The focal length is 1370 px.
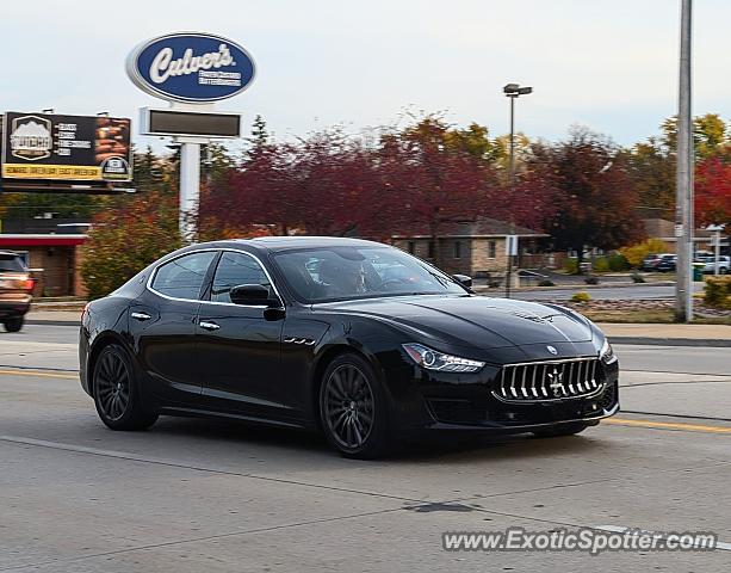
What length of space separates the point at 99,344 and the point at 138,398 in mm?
735

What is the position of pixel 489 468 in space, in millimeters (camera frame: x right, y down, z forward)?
(793, 1163, 8773)

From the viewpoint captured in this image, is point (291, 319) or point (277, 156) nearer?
point (291, 319)

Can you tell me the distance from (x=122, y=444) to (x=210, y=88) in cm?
4016

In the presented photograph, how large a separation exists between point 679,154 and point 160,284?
2119 centimetres

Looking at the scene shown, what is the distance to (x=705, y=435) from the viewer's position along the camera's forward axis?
10.1 m

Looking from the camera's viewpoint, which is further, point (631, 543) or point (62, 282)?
point (62, 282)

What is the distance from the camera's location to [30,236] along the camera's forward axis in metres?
69.3

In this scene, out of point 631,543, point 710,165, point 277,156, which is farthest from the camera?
point 710,165

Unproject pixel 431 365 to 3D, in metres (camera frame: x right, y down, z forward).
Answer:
(0.42, 0.51, 8.77)

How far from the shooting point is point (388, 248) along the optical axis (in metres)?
10.7

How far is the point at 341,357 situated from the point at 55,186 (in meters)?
70.5

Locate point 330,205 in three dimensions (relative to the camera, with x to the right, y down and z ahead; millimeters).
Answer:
(-1137, -2646, 45094)

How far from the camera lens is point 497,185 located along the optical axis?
2080 inches

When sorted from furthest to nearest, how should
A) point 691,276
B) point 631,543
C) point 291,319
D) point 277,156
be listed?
point 277,156
point 691,276
point 291,319
point 631,543

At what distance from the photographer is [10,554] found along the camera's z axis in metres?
6.82

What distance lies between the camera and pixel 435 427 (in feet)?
28.8

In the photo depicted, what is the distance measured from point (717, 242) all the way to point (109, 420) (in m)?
54.7

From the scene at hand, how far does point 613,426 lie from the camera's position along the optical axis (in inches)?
417

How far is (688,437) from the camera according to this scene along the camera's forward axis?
998cm

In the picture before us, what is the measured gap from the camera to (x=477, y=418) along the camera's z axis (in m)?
8.73

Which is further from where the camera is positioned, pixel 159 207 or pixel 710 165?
pixel 710 165

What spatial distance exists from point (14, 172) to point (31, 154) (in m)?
1.44
